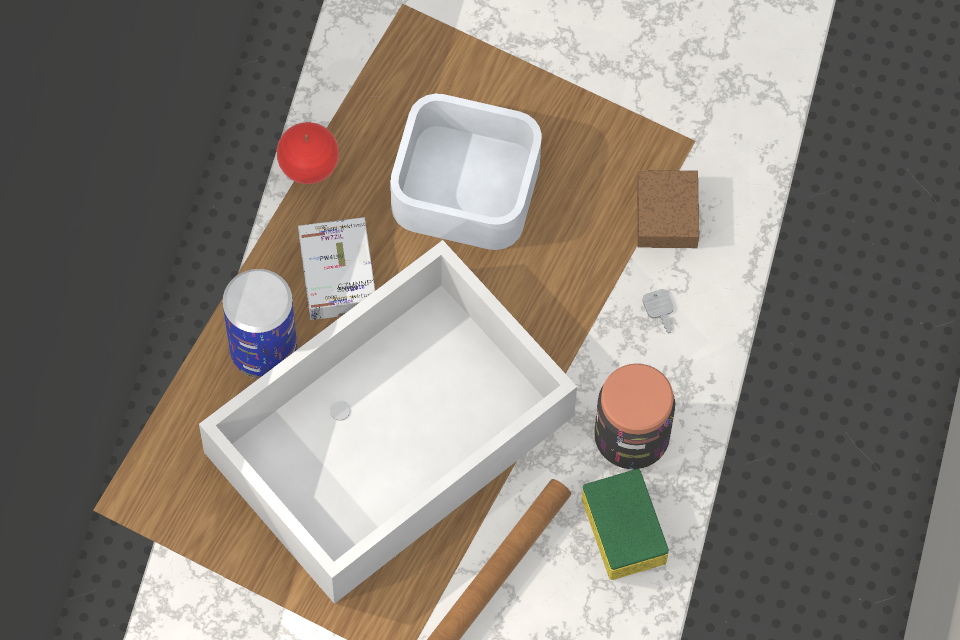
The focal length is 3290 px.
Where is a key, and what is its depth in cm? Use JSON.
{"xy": [659, 306], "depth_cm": 324.7}
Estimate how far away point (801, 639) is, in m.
4.082
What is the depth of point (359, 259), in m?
3.236
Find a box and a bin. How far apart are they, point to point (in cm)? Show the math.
Box: at (667, 209), depth: about 326.1 cm
Bin: at (465, 171), depth: about 330.4 cm
Gap across the image: about 20.4 cm
Depth gap = 330.4 - 326.1 = 4.3 cm
Straight-line distance = sqrt(gap across the image^2 + depth gap^2) = sqrt(20.4^2 + 4.3^2) = 20.8 cm
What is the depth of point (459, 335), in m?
3.232
